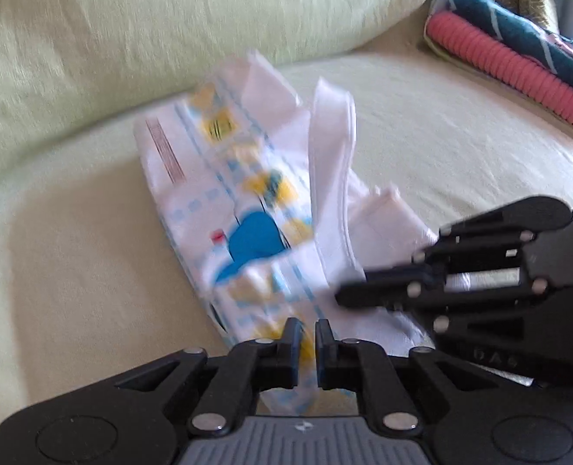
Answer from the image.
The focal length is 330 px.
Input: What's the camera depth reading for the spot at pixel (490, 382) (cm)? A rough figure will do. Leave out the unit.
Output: 6
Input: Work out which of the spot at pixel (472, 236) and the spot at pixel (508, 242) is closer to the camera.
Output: spot at pixel (508, 242)
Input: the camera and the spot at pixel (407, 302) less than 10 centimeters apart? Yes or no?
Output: no
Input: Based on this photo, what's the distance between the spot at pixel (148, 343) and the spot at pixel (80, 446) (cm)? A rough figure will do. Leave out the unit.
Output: 15
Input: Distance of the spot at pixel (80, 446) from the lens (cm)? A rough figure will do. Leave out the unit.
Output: 4
